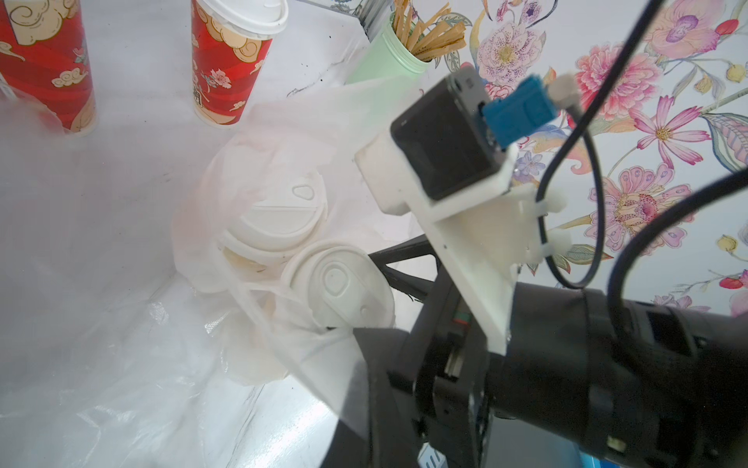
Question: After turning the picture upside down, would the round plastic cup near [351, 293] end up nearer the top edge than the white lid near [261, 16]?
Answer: Yes.

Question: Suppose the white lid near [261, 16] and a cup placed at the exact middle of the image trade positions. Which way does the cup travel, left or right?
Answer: Left.

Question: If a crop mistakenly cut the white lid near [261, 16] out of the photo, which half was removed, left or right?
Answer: Left.

